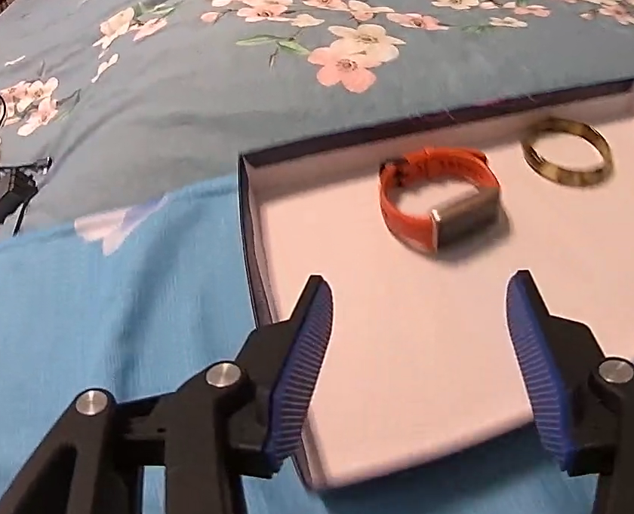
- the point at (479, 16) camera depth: 630 mm
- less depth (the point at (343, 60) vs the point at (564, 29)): The point at (343, 60)
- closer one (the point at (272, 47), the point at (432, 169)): The point at (432, 169)
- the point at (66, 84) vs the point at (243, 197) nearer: The point at (243, 197)
